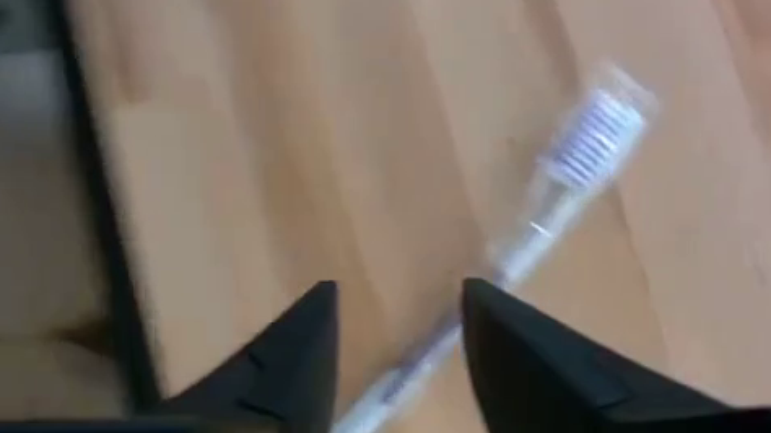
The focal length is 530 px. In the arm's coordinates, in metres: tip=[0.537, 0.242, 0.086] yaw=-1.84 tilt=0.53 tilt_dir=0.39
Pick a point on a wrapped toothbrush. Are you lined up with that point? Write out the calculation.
Wrapped toothbrush: pixel (534, 238)
Spot straight below the gripper: (469, 281)
Gap right in the image ~ 0.022 m
Gap up in the image ~ 0.015 m
Image right, in the arm's axes = (cos(yaw), sin(yaw)) = (cos(-1.84), sin(-1.84)) = (-0.266, -0.964)
Image up, in the arm's axes = (-sin(yaw), cos(yaw)) = (0.964, -0.266)
Move = gap right * image right + gap up * image up = 0.022 * (-0.266, -0.964) + 0.015 * (0.964, -0.266) = (0.009, -0.025) m
Target = tip + move = (0.537, 0.242) + (0.009, -0.025) = (0.546, 0.217) m
Length of the move = sqrt(0.009**2 + (-0.025)**2) = 0.027 m
Lined up (within 0.02 m)? 0.027 >= 0.02, so no
